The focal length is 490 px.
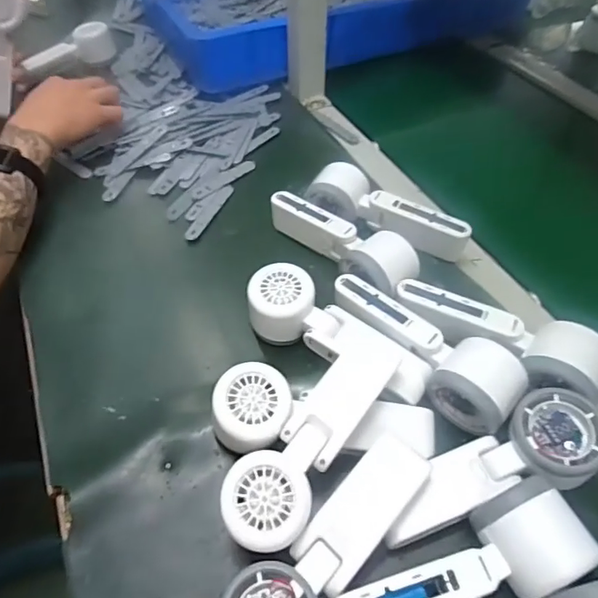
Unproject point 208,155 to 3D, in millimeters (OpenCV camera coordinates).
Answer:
(-114, -180, 603)

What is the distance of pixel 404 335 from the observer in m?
0.41

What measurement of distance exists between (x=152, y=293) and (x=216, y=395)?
17.1cm

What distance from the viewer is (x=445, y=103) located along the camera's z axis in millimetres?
745

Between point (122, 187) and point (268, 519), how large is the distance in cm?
41.7

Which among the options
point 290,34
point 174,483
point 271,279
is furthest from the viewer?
point 290,34

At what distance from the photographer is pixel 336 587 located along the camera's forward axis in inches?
12.36

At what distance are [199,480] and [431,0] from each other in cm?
73.8

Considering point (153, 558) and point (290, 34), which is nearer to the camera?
point (153, 558)

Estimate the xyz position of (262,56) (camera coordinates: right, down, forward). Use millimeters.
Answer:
(-51, -341, 666)

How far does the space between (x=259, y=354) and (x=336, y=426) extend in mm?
121

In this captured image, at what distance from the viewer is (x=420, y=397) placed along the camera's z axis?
403mm

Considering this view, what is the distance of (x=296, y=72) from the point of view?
660mm

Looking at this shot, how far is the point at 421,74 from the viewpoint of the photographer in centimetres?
77.0

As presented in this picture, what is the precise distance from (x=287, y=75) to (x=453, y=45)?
0.30 m

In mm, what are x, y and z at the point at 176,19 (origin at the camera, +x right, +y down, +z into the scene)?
(-175, -397, 665)

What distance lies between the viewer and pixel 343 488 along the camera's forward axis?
33.9 centimetres

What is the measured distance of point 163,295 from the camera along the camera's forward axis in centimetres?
48.6

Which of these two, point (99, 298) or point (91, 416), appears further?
point (99, 298)

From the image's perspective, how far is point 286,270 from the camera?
434 millimetres

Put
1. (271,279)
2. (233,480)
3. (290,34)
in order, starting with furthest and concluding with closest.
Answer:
(290,34)
(271,279)
(233,480)

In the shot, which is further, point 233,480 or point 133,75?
point 133,75

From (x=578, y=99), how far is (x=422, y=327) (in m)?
0.56
